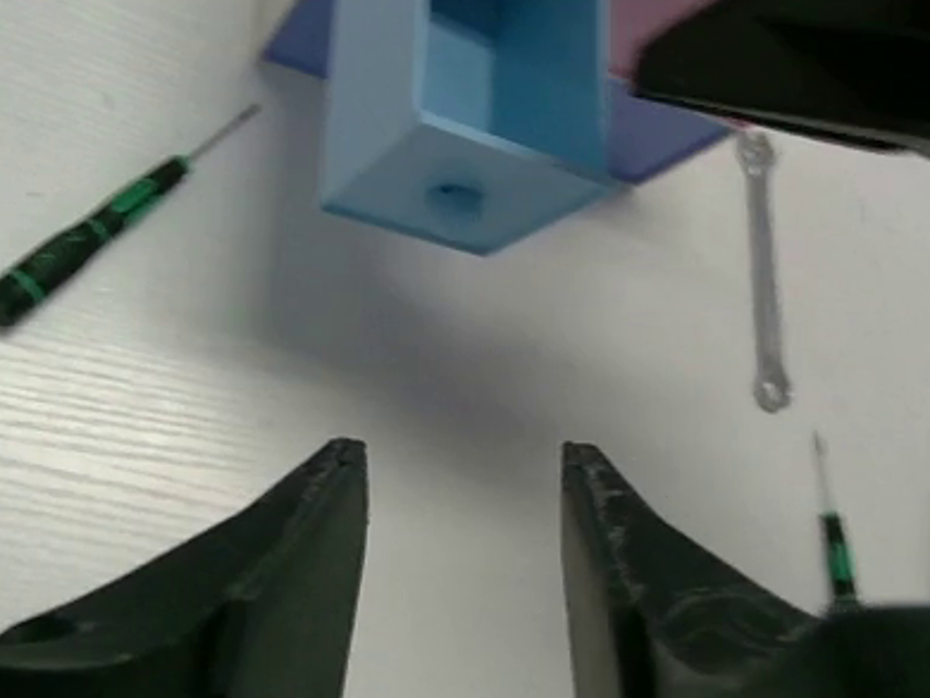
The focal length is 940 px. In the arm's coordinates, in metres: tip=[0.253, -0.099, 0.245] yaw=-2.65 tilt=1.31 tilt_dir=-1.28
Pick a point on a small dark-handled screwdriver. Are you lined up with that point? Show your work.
Small dark-handled screwdriver: at (39, 275)
Where the gripper would land if lowered straight down: (89, 591)
Offset right in the image ≈ -0.036 m
Offset up in the image ≈ 0.109 m
Image right, in the arm's axes = (cos(yaw), sin(yaw)) = (cos(-2.65), sin(-2.65)) = (-0.882, -0.472)
Image up, in the arm's axes = (-sin(yaw), cos(yaw)) = (0.472, -0.882)
Move = offset right * image right + offset up * image up = -0.036 * (-0.882, -0.472) + 0.109 * (0.472, -0.882) = (0.083, -0.079) m
Target = tip + move = (0.253, -0.099) + (0.083, -0.079) = (0.336, -0.178) m
Length of the move = sqrt(0.083^2 + (-0.079)^2) = 0.115 m
Lined up (within 0.02 m)? 0.115 >= 0.02, so no
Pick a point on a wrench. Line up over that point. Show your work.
Wrench: at (776, 394)
Where the gripper would land if lowered straight down: (89, 591)
Offset right in the image ≈ 0.365 m
Offset up in the image ≈ 0.138 m
Image right, in the arm's axes = (cos(yaw), sin(yaw)) = (cos(-2.65), sin(-2.65)) = (-0.882, -0.472)
Image up, in the arm's axes = (-sin(yaw), cos(yaw)) = (0.472, -0.882)
Move = offset right * image right + offset up * image up = 0.365 * (-0.882, -0.472) + 0.138 * (0.472, -0.882) = (-0.257, -0.294) m
Target = tip + move = (0.253, -0.099) + (-0.257, -0.294) = (-0.004, -0.393) m
Length of the move = sqrt((-0.257)^2 + (-0.294)^2) = 0.390 m
Lined up already (within 0.02 m)? 0.390 >= 0.02, so no
